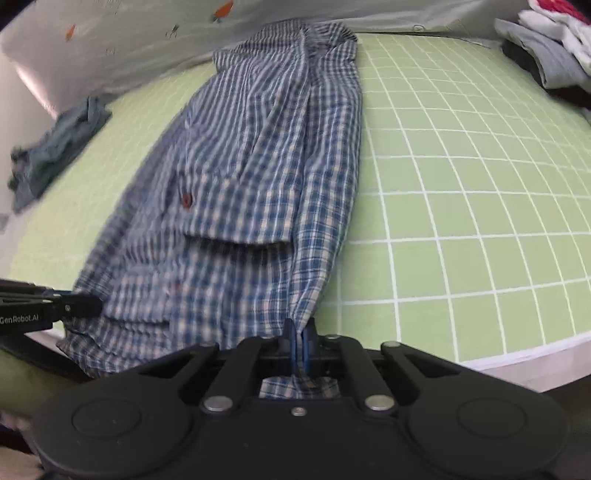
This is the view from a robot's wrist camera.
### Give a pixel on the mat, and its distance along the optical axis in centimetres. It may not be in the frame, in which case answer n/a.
(461, 185), 23.2cm

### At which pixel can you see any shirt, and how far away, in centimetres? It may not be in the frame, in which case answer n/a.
(251, 177), 21.9cm

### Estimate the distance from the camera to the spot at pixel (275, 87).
26.0cm

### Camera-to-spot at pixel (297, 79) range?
26.3cm

